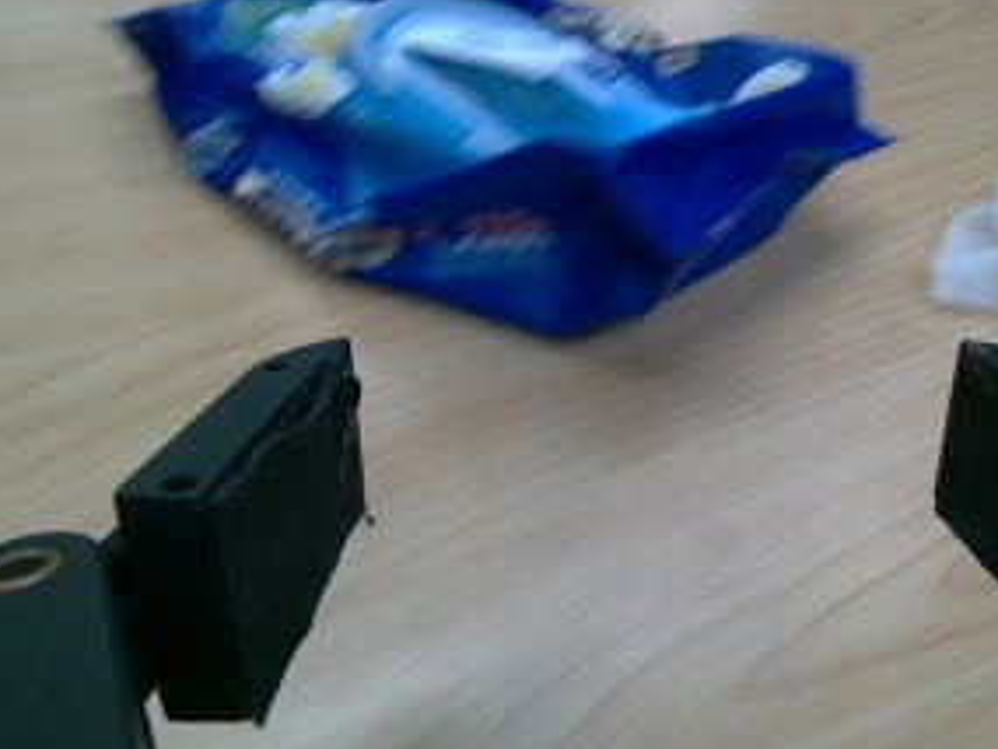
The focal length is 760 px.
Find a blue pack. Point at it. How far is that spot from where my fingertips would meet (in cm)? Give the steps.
Where the fingertips would meet: at (641, 384), depth ≈ 11.2 cm
Blue pack: at (527, 166), depth ≈ 17.3 cm
Forward = object depth - fingertip depth = 17.3 - 11.2 = 6.1 cm
Right of the fingertips ≈ -2.1 cm
Down from the fingertips ≈ -4.9 cm
Distance = sqrt(forward^2 + right^2 + down^2) = sqrt(6.1^2 + (-2.1)^2 + (-4.9)^2) = 8.1 cm
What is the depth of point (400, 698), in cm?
13.2
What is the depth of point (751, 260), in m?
0.22
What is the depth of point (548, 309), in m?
0.19
